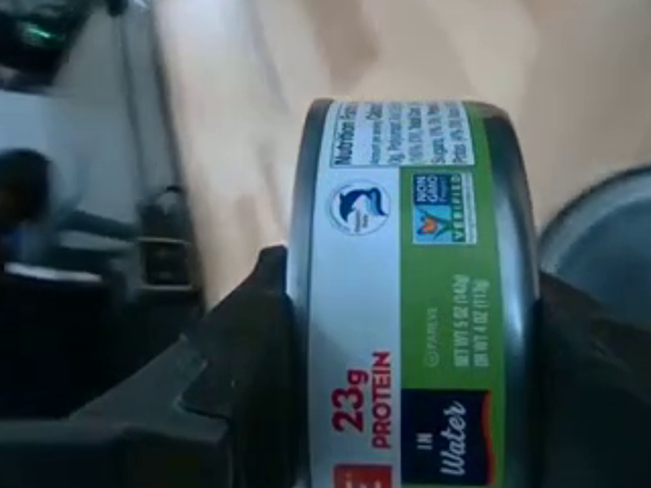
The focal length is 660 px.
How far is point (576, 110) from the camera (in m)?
0.242
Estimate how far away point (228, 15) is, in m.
0.556
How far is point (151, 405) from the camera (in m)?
0.061
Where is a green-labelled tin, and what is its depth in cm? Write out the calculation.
Location: (416, 310)
Endpoints: (294, 318), (536, 315)
Apparent size = √((536 − 294)² + (318 − 315)²) = 242 px
True size ≈ 3.2 cm
Distance from the camera = focal length × true size ÷ apparent size = 660 × 3.2 ÷ 242 = 8.7 cm
